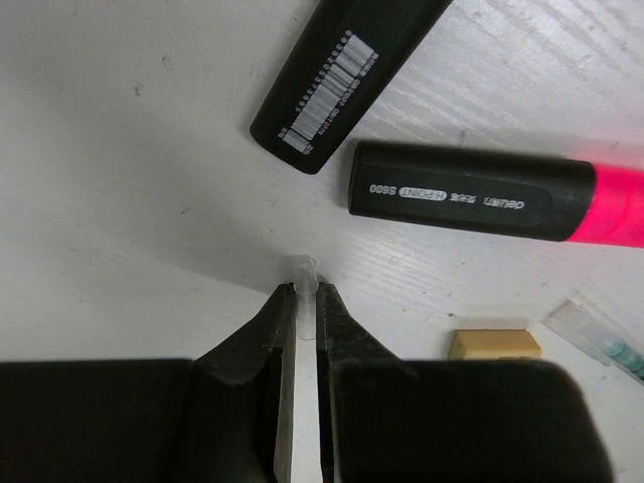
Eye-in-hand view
Input: please estimate depth for the spot at pixel (272, 406)
I need it in centimetres. Answer in a sentence.
Output: In this image, the depth of the spot at pixel (272, 406) is roughly 6.6 cm.
Input: please estimate depth for the spot at pixel (481, 88)
I need it in centimetres. Answer in a sentence.
Output: The distance from the camera to the spot at pixel (481, 88) comes out to 11.5 cm.
Input: Distance between the spot at pixel (206, 157) and the spot at pixel (516, 230) please
I need it in centimetres. Answer in a sentence.
Output: As the crow flies, the spot at pixel (206, 157) to the spot at pixel (516, 230) is 10.0 cm.
